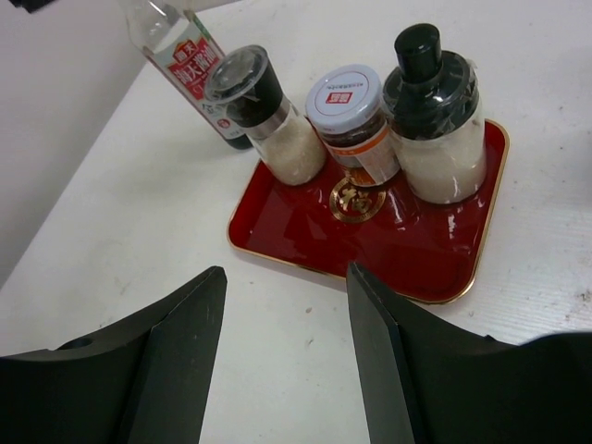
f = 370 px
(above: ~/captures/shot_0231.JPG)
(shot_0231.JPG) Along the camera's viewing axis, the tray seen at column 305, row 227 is 36.1cm out.
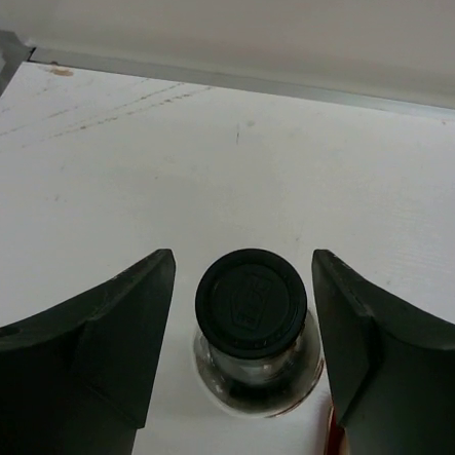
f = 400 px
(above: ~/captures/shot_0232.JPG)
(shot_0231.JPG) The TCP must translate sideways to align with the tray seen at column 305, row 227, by 1.4cm to the right.
